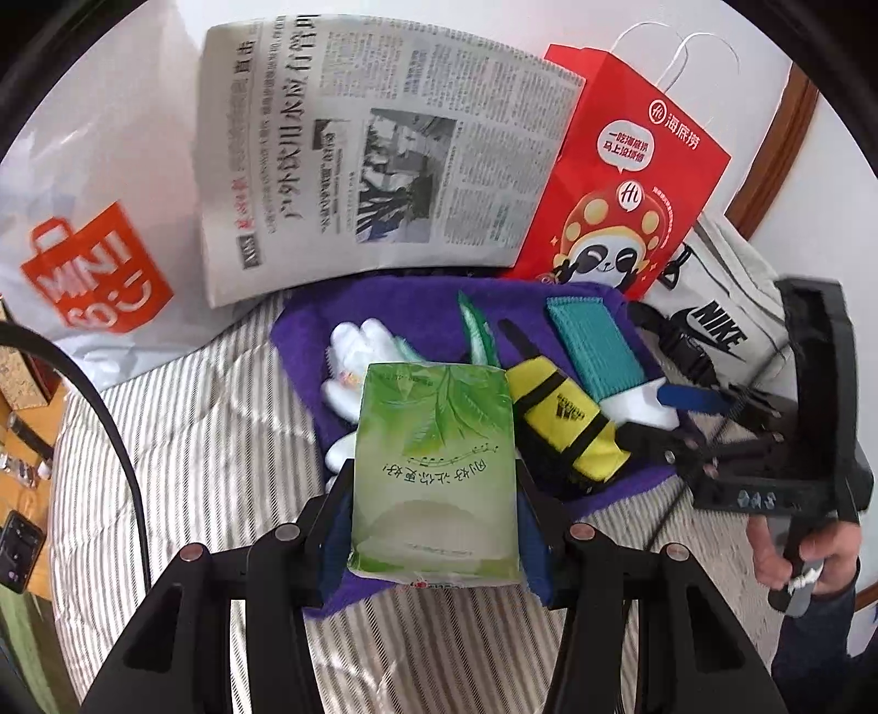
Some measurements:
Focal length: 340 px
[request] How much is the width of the green tissue pack? No need to be exact. Use a full sentence.
[reply] Measured across, the green tissue pack comes to 5 cm.
[request] If I drew a straight line from the teal cloth @ x=608, y=368 to the purple fleece towel @ x=418, y=308, how long would it be? No need to be exact. Use a full sentence.
[reply] The straight-line distance between the teal cloth @ x=608, y=368 and the purple fleece towel @ x=418, y=308 is 18 cm.
[request] Can you tell how far the teal cloth is from the camera? No need to be exact. Use a full sentence.
[reply] Seen from the camera, the teal cloth lies at a depth of 29 cm.
